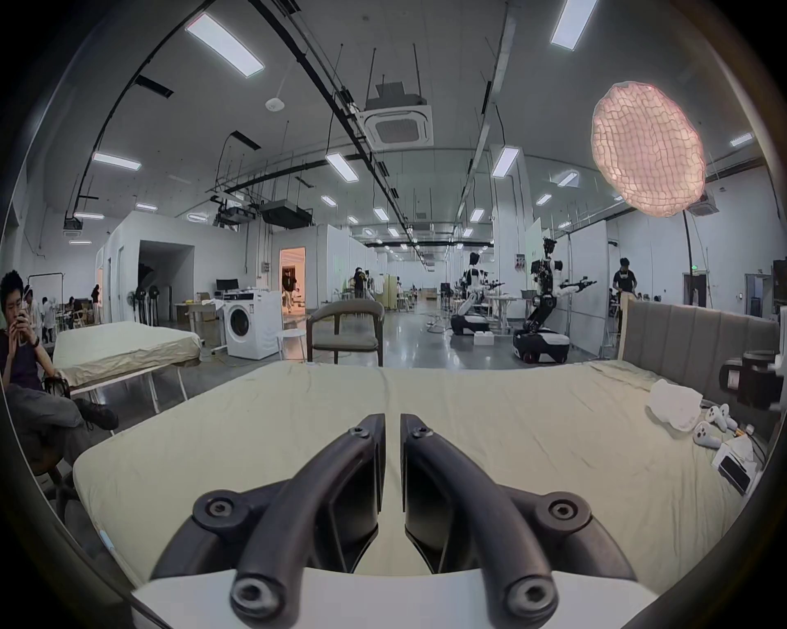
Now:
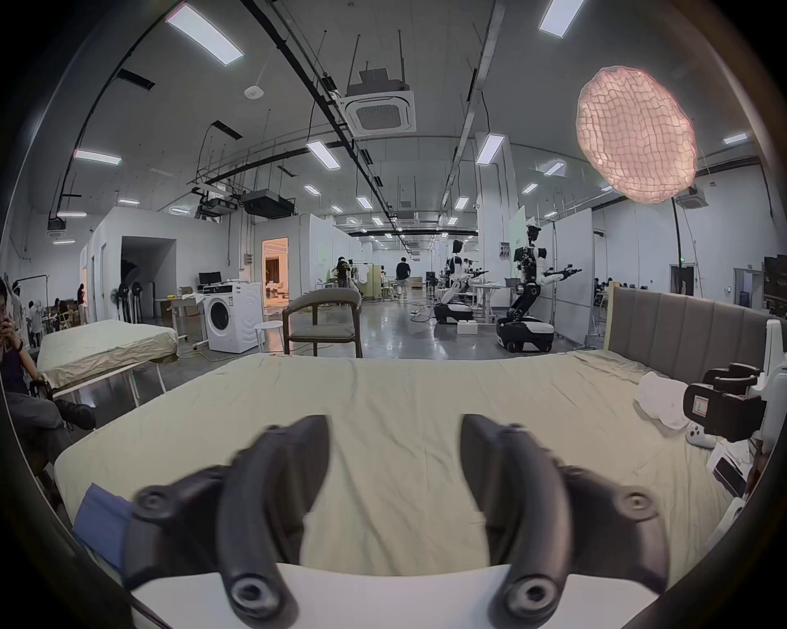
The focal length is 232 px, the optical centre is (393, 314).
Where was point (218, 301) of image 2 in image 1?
[238, 308]
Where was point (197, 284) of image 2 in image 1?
[214, 290]
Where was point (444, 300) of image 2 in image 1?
[461, 312]
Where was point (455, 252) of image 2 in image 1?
[472, 264]
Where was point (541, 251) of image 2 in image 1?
[557, 263]
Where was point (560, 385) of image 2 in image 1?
[578, 392]
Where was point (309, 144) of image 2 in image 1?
[328, 156]
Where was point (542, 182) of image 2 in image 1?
[555, 193]
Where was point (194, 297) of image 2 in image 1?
[214, 303]
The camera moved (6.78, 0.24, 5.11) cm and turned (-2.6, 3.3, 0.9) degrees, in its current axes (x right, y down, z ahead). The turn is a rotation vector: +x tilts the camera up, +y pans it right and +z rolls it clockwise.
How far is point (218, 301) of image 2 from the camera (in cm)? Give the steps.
In image 1: (238, 308)
Lens distortion: too large to triangulate
Depth by eye ≈ 228.0 cm
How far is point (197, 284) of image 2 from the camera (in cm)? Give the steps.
In image 1: (214, 290)
Lens distortion: too large to triangulate
Depth by eye ≈ 539.1 cm
